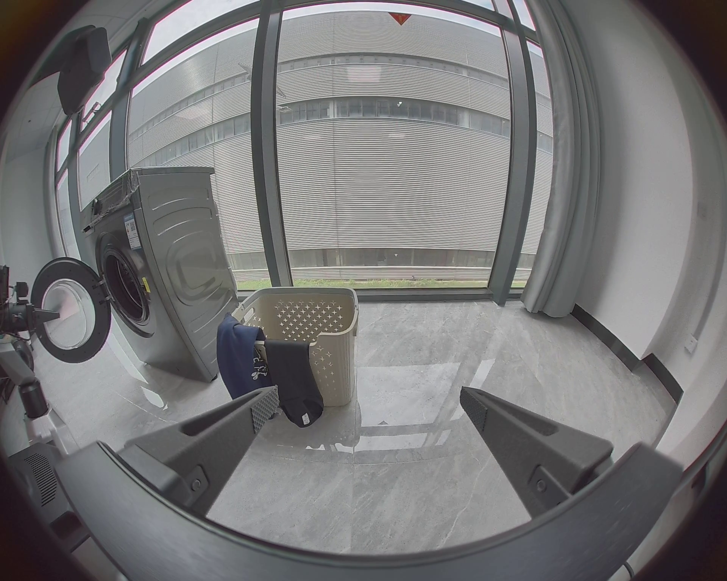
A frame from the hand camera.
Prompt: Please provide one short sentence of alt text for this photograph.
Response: A gripper faces a laundry basket with dark clothes beside an open washing machine in a room with large windows.

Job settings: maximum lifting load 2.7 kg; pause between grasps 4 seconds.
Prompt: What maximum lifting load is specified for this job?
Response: 2.7 kg

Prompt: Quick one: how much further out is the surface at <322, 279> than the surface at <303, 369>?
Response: about 84.5cm

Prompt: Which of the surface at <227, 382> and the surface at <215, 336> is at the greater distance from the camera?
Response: the surface at <215, 336>

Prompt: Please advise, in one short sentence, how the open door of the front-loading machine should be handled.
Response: Grip the door by its rim and swing it gently on its hinge without forcing it.

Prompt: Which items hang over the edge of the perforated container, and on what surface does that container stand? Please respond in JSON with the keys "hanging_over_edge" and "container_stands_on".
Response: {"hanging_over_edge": ["dark blue cloth item", "black cloth item"], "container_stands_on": "grey floor"}

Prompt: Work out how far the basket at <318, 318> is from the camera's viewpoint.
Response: about 73.7cm

